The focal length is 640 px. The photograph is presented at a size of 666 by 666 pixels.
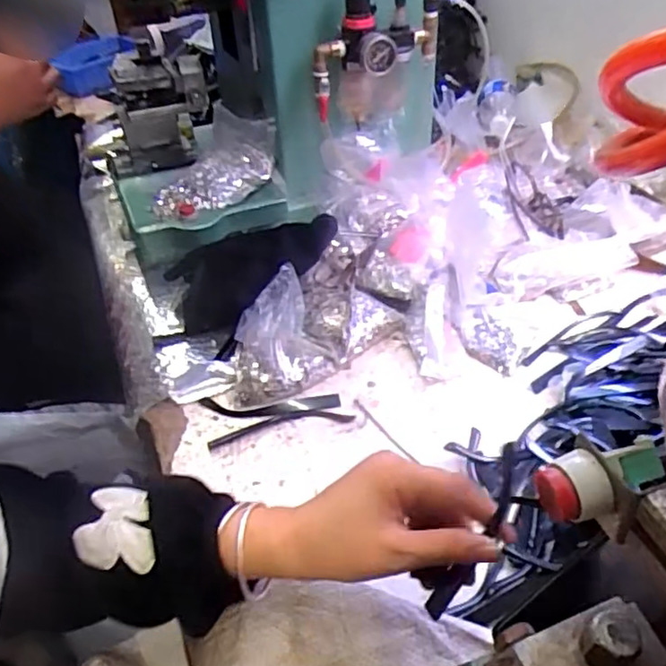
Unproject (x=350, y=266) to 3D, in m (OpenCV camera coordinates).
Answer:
(0.022, -0.083, 0.797)

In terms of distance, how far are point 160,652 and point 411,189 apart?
0.645 metres

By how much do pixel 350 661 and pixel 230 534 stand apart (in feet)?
0.446

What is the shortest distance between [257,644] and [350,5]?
676 mm

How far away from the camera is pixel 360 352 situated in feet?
2.362

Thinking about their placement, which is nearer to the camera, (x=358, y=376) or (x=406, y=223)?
(x=358, y=376)

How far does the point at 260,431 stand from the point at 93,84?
0.938 meters

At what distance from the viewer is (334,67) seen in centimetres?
77.5

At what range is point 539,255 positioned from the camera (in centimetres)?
81.7

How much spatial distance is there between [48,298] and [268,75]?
1.490 ft

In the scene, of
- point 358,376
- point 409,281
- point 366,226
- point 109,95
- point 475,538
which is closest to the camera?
point 475,538

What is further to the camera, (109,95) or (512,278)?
(109,95)

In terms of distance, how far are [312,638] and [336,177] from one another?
605mm

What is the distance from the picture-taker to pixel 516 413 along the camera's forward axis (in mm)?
663

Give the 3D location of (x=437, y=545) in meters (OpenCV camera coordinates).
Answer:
(0.063, 0.127, 0.382)

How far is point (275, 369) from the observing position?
66.9 centimetres

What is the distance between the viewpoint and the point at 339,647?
45.2 centimetres

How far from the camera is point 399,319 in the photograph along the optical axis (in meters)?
0.754

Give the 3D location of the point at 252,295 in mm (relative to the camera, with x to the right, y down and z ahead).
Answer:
(-89, -42, 705)

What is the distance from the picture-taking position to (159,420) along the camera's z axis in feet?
2.144

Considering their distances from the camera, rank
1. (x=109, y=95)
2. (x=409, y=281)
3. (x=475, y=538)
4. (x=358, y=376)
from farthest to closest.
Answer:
(x=109, y=95) → (x=409, y=281) → (x=358, y=376) → (x=475, y=538)

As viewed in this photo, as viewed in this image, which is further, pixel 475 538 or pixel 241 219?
pixel 241 219

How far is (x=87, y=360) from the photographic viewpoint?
37.72 inches
